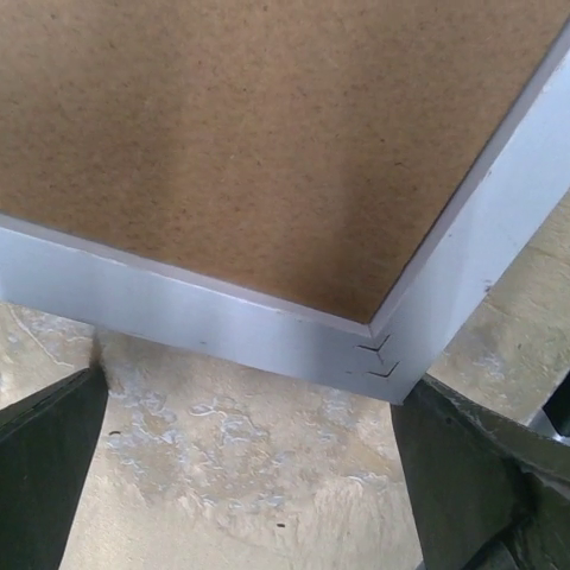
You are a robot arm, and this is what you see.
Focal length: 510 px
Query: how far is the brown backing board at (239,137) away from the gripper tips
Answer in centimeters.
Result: ~7.7 centimetres
